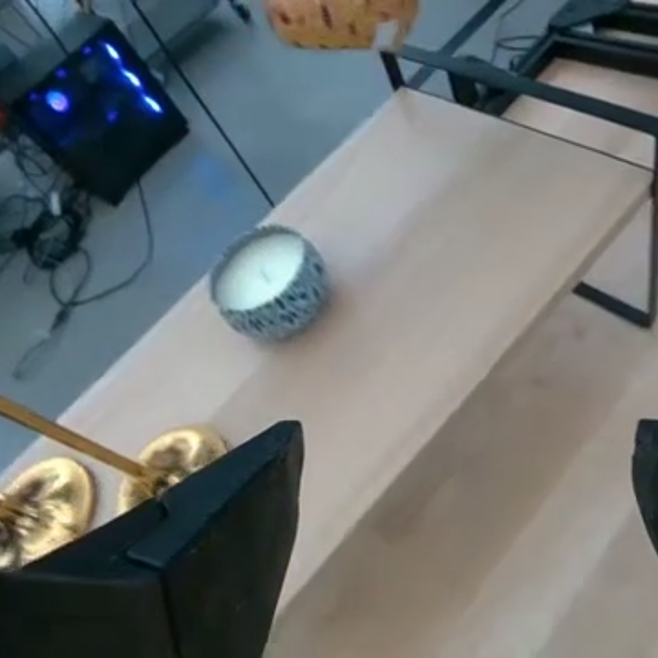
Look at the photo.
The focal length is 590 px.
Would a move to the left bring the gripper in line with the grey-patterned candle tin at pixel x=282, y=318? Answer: yes
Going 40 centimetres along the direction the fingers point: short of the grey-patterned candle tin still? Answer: no
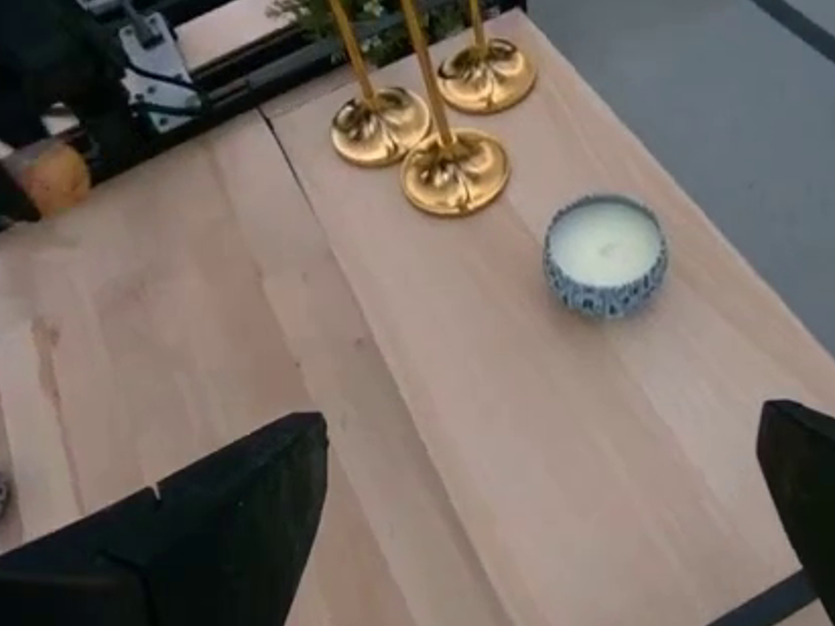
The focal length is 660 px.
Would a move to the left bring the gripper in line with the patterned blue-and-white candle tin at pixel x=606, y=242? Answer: no
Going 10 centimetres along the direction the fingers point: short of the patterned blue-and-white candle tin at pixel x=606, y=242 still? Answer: yes
